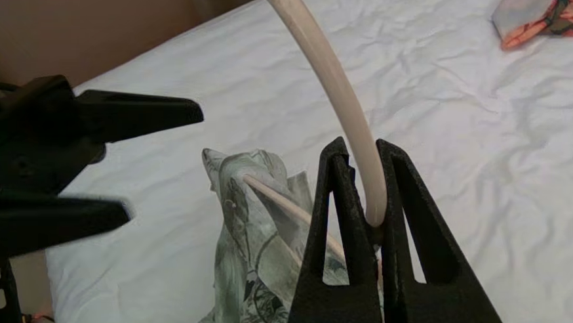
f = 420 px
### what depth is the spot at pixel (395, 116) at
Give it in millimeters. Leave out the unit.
648

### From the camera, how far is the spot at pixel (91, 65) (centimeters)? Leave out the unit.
159.8

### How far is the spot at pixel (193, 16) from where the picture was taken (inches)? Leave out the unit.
63.9

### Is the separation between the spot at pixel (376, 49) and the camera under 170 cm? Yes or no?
yes

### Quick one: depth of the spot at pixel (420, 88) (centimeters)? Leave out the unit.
66.2

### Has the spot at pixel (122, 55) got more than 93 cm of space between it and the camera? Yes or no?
yes

